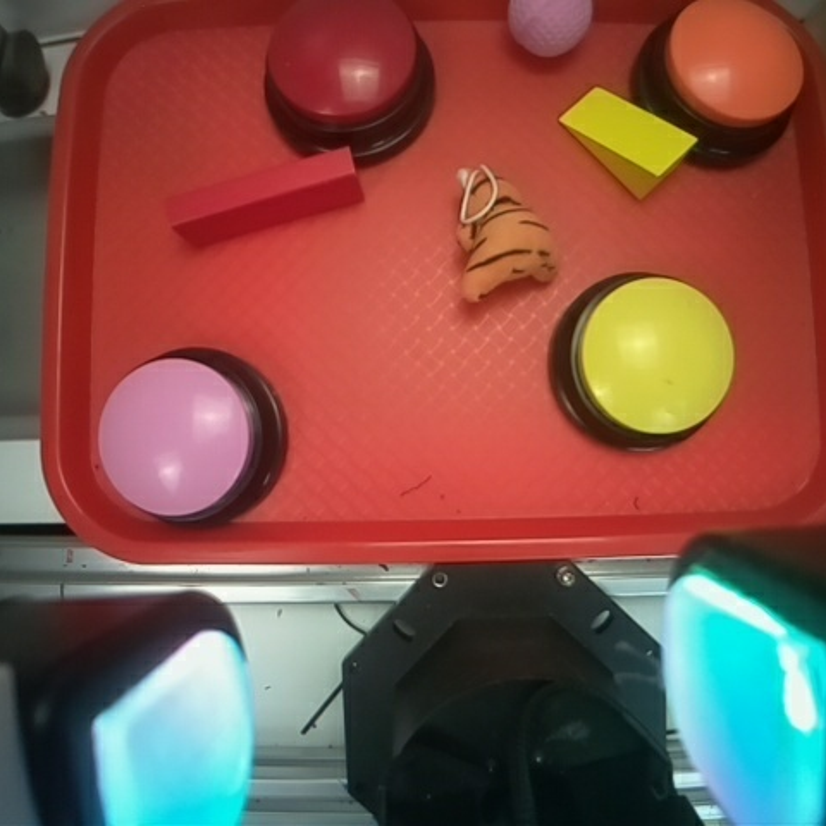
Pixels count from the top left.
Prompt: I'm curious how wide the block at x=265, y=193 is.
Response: approx. 27 mm

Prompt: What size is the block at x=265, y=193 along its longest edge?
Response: approx. 92 mm

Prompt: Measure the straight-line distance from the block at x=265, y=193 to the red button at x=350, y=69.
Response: approx. 71 mm

